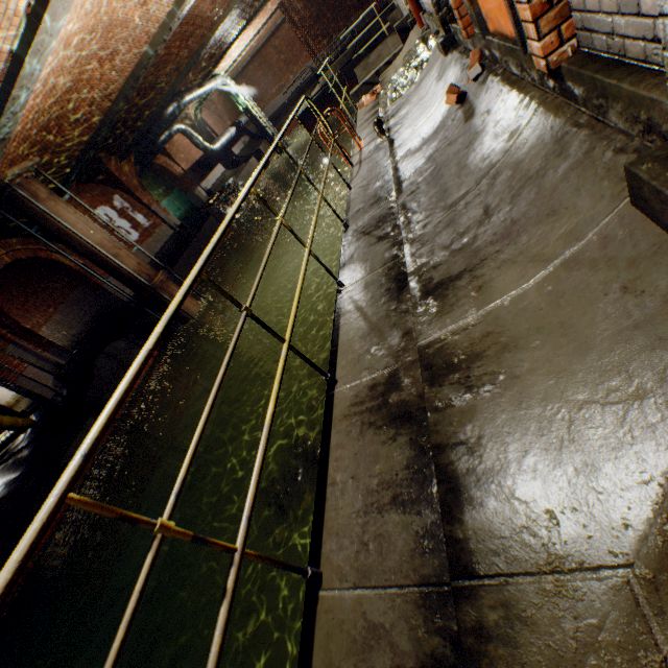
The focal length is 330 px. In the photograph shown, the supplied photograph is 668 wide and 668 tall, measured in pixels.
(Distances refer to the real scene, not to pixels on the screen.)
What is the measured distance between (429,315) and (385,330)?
467mm

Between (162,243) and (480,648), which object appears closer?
(480,648)

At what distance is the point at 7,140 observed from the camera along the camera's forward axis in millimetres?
6379

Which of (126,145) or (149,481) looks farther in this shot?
(126,145)

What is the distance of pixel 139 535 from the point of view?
9.52 meters

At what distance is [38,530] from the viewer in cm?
100

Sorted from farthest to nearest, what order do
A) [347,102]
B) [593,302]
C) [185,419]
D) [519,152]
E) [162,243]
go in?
[347,102] → [162,243] → [185,419] → [519,152] → [593,302]

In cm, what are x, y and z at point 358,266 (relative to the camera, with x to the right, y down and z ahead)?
(26, -72, 356)

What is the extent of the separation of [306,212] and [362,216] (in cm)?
2196

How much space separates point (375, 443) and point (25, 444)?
1551 cm

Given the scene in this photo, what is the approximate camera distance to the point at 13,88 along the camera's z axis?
538 centimetres

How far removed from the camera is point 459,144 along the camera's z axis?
3252 mm

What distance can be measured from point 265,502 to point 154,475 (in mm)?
3801

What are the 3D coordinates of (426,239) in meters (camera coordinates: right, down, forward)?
(0.77, -0.79, 2.80)

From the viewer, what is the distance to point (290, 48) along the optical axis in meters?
27.8

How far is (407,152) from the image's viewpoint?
169 inches

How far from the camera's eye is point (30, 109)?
7.13m

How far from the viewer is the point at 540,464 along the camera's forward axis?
1295 millimetres

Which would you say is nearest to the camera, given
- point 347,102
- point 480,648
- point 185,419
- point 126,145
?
point 480,648

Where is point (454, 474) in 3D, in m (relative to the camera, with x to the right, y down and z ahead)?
(0.55, 0.64, 1.51)

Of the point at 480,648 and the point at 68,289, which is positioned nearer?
the point at 480,648

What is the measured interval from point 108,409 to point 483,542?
5.02ft

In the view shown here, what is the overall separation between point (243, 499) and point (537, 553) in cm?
1077
